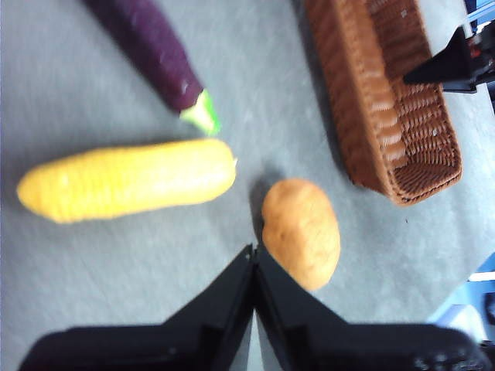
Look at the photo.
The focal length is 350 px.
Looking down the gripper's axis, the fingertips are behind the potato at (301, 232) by 12.5 centimetres.
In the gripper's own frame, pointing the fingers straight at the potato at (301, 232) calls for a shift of 3.7 centimetres to the right and 5.6 centimetres down.
